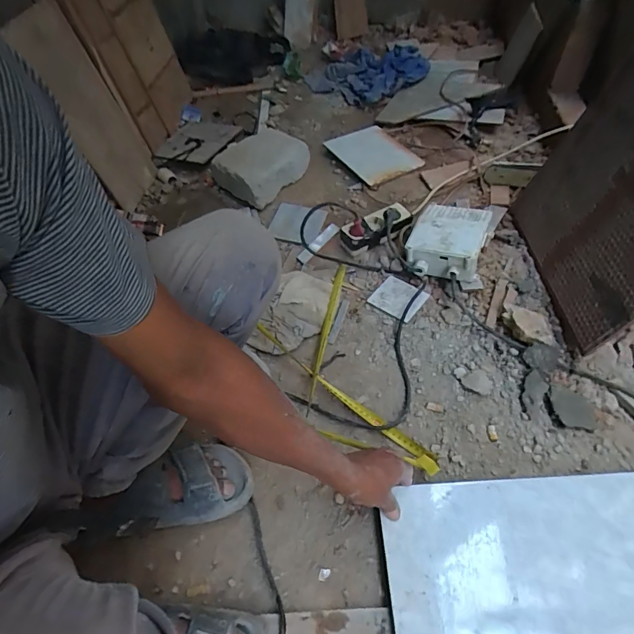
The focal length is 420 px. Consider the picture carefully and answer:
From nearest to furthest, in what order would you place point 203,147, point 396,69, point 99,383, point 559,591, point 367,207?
point 99,383 → point 559,591 → point 367,207 → point 203,147 → point 396,69

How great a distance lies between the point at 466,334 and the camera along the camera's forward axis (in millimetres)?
753

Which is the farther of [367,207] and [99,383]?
[367,207]

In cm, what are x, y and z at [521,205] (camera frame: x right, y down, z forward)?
(48.0, -26.2, 98.2)

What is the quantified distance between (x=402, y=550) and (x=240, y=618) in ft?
0.686

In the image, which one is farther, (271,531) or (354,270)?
(354,270)

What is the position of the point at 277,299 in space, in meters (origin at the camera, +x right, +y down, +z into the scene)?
(-0.074, -0.033, 0.781)

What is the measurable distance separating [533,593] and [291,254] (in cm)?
69.0

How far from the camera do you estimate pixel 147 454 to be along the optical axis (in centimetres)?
49.7

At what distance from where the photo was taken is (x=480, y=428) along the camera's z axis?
648mm

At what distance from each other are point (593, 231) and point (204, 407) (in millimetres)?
706

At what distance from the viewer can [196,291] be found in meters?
0.406

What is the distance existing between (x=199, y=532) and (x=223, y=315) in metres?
0.338

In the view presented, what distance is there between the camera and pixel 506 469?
1.984 feet

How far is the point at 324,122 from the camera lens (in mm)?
1235

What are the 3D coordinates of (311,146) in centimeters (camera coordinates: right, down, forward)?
(-1.6, -44.6, 109.5)

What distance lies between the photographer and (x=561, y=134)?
1.001 meters

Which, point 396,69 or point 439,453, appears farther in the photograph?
point 396,69

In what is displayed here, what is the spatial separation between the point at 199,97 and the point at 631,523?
4.821 ft

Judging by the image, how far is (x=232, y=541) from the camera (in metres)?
0.567

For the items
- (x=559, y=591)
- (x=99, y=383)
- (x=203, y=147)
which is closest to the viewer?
(x=99, y=383)

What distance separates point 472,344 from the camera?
741 mm

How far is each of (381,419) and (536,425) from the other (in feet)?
0.782
